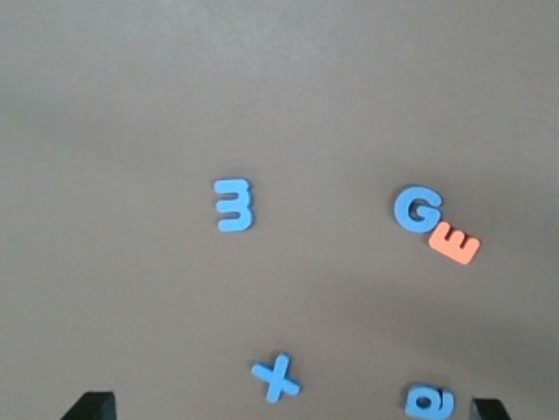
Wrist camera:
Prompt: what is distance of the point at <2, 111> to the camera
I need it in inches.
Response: 17.9 inches

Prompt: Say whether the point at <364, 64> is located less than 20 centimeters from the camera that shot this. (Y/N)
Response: N

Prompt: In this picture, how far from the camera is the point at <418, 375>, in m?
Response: 0.437 meters

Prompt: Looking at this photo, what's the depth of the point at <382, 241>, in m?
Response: 0.425 meters

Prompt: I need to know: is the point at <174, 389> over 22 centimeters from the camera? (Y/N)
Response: Y

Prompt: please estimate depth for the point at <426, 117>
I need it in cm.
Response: 40.6 centimeters

